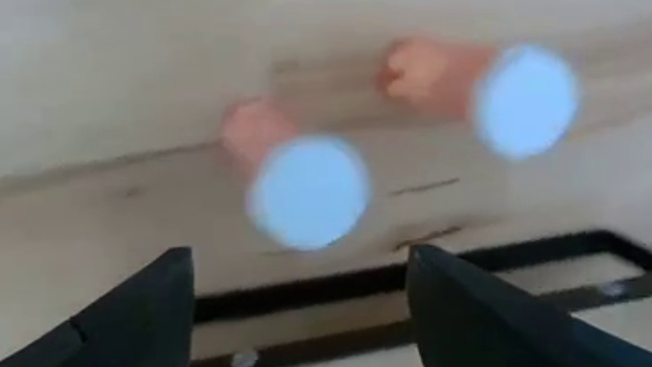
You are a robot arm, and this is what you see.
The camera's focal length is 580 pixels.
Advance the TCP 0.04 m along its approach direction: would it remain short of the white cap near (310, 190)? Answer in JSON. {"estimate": false}
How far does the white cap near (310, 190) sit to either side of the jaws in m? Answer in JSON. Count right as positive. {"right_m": 0.004}
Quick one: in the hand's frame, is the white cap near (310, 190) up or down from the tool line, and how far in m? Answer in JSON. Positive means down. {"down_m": -0.007}
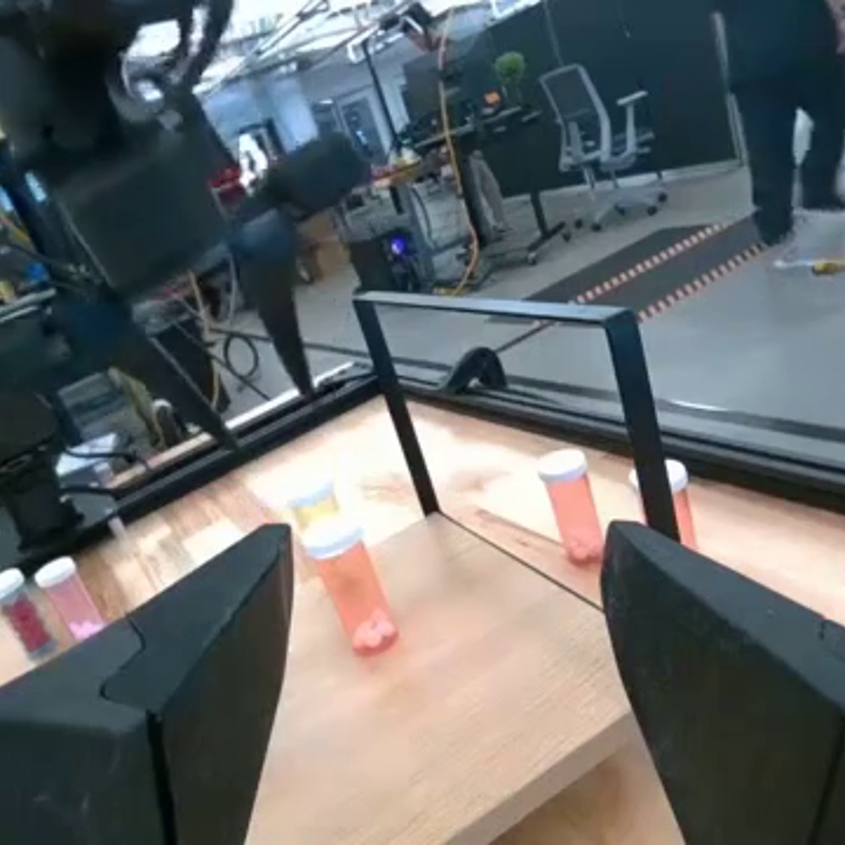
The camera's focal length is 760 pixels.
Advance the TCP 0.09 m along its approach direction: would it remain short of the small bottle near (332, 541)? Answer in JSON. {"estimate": true}
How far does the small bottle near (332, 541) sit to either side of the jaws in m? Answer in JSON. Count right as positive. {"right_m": -0.033}
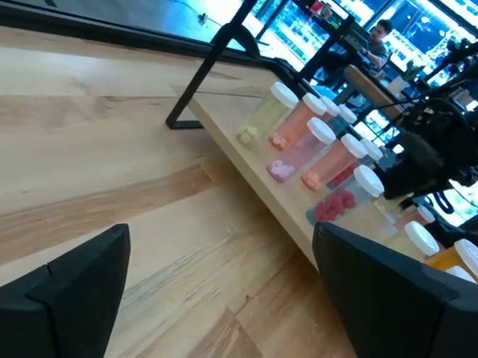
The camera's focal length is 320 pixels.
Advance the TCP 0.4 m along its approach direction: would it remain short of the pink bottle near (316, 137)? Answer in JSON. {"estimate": false}
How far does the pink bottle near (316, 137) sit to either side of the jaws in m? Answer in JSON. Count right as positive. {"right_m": 0.093}
